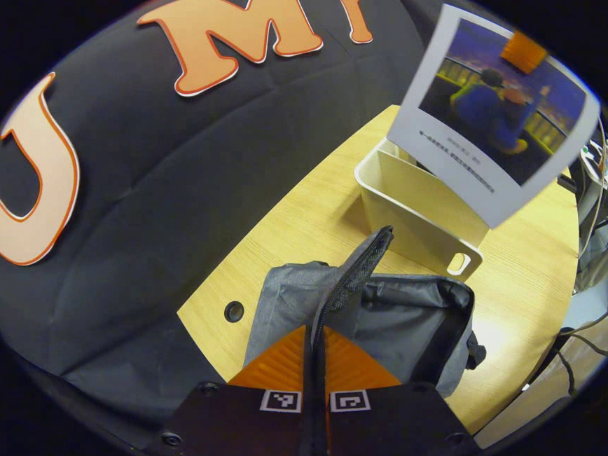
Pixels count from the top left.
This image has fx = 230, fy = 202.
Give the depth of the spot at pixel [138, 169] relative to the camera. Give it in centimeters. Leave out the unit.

26.2

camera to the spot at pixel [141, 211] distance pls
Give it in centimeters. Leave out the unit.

29.9

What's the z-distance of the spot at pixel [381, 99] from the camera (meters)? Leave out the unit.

0.653

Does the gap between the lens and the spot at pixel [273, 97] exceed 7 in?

yep

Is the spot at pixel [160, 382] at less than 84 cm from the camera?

yep

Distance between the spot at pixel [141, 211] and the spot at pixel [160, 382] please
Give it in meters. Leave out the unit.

0.590

